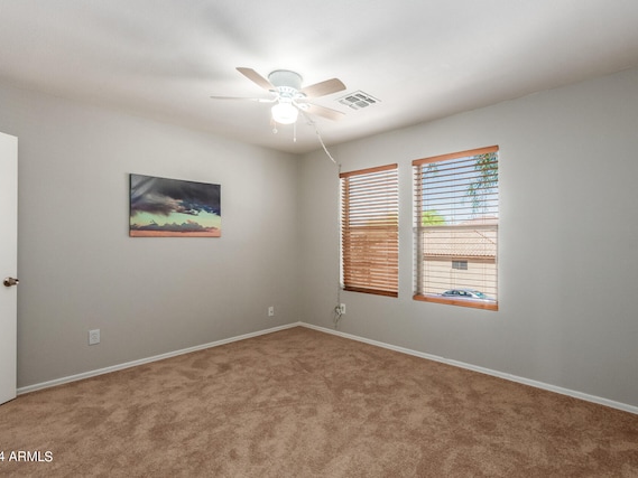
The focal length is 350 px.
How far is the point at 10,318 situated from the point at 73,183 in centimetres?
120

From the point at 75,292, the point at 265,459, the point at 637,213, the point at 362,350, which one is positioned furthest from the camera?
the point at 362,350

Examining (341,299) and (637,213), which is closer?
(637,213)

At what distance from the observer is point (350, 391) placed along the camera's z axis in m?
2.87

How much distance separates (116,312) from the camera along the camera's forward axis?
347 cm

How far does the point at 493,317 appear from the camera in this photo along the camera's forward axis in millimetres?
3157

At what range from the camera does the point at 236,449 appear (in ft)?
6.91

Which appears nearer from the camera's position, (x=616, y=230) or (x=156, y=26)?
(x=156, y=26)

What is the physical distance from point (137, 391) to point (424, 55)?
3.37 m

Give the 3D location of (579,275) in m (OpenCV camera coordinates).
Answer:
(2.05, 0.29, 2.67)

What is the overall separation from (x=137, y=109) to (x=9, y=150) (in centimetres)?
104

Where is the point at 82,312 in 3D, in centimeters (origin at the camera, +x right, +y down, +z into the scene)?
(-214, 67, 327)

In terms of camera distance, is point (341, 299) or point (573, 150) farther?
point (341, 299)

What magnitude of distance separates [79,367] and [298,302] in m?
2.65

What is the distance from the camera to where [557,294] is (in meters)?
2.78

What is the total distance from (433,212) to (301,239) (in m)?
2.09

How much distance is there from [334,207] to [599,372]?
3139 millimetres

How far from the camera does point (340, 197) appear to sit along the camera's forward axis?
455 cm

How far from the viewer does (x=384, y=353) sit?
12.5 ft

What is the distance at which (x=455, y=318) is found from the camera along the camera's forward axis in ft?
11.2

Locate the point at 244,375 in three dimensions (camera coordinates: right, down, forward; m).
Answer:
(-0.67, 1.25, 3.24)

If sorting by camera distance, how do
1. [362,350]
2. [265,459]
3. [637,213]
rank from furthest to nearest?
[362,350]
[637,213]
[265,459]

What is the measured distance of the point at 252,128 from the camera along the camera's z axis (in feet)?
12.7
